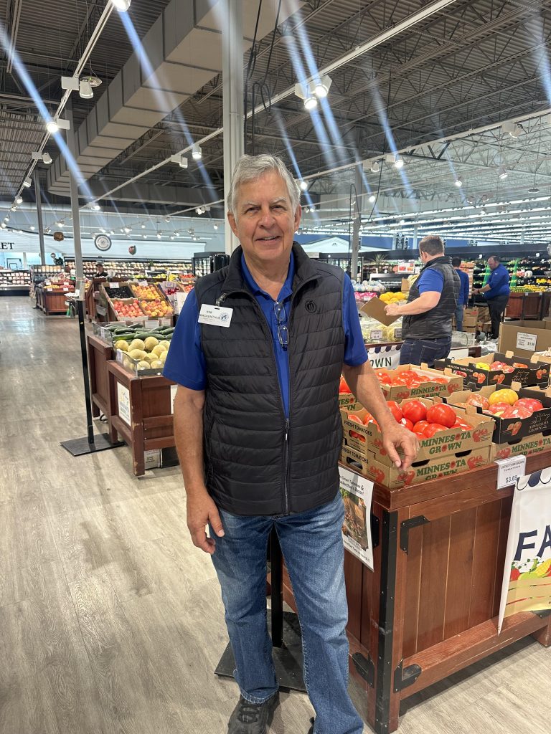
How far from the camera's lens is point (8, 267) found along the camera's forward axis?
103ft

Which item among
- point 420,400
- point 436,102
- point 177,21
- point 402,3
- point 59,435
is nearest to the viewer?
point 420,400

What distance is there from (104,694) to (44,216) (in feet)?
102

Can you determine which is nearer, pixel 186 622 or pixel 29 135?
pixel 186 622

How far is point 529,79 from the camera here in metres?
10.2

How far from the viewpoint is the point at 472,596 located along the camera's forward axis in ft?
6.22

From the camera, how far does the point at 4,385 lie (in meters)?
6.99

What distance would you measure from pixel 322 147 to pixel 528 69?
7213 millimetres

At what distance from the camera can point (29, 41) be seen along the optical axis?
8602mm

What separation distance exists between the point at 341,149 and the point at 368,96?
446cm

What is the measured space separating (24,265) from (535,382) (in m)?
34.5

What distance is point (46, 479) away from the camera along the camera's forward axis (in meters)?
3.85

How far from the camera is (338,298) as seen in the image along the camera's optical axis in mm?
1452

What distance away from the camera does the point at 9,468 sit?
4.08 m

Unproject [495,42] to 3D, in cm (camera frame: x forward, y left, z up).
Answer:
(880, -388, 573)

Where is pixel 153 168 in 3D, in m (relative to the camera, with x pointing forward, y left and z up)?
(14.40, 3.53, 5.75)

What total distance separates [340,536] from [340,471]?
295 mm

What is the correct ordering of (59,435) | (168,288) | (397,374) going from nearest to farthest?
(397,374)
(59,435)
(168,288)

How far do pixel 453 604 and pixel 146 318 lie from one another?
16.8 feet

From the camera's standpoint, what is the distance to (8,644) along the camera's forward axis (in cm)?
216

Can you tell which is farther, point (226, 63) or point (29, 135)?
point (29, 135)

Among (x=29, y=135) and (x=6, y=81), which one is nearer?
(x=6, y=81)

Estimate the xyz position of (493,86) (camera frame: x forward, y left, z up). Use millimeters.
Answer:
(10844, -4734, 6107)
